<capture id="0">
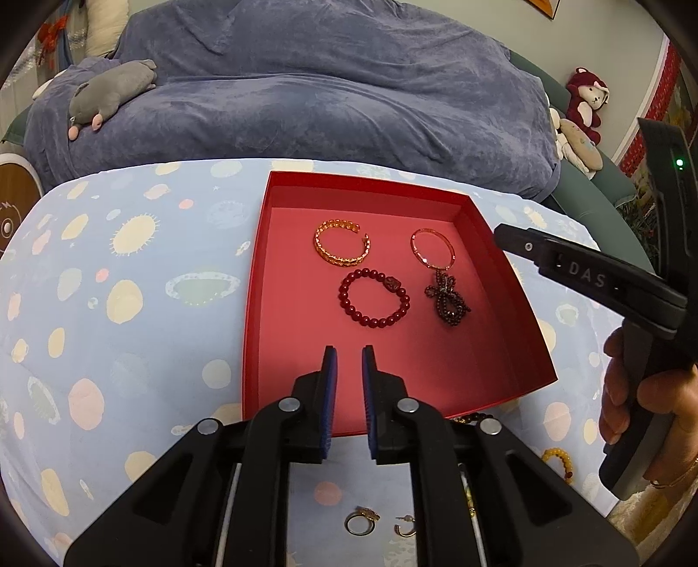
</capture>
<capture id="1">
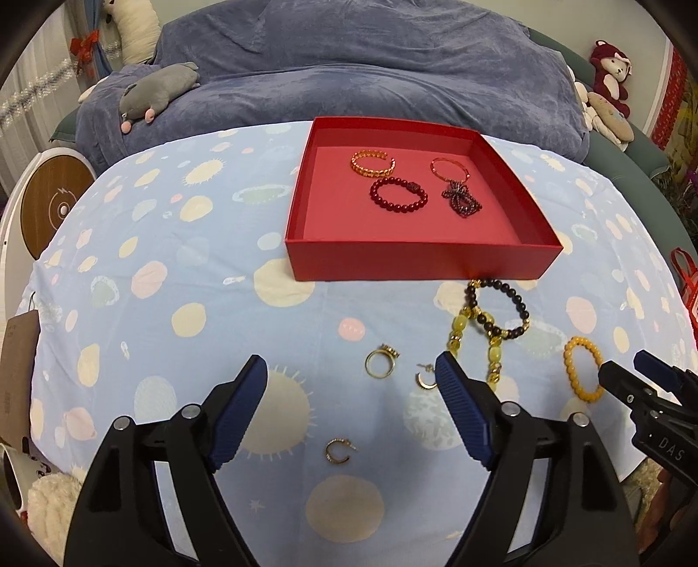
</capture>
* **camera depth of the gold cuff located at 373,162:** 328 mm.
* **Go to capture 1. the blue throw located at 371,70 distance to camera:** 801 mm.
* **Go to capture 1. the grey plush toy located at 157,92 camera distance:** 634 mm.
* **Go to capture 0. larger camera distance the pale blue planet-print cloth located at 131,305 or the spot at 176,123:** The spot at 176,123.
